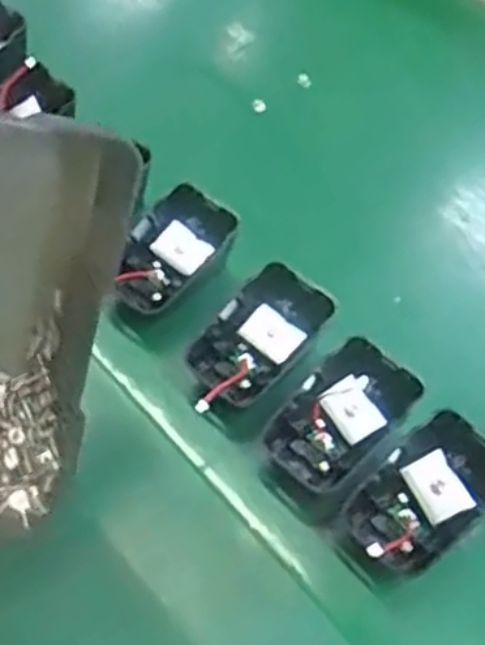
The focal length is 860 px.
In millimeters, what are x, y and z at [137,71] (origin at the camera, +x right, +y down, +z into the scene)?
(-133, -313, 1076)

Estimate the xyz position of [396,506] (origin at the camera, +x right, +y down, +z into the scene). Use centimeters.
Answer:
(6.6, 8.0, 37.3)

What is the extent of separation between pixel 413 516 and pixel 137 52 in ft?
2.74

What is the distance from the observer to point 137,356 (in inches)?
17.14

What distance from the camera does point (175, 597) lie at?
13.59 inches

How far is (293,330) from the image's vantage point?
413 mm

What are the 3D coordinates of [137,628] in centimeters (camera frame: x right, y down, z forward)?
(-4.2, 12.2, 33.7)

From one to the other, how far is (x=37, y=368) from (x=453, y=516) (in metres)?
0.19

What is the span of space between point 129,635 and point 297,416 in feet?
0.40

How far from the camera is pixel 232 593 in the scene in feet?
1.14

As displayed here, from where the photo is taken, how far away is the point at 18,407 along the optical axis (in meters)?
0.35

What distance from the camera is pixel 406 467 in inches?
14.86

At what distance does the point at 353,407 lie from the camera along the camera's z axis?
0.39m

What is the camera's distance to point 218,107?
109.0 centimetres

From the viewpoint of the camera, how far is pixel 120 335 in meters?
0.44
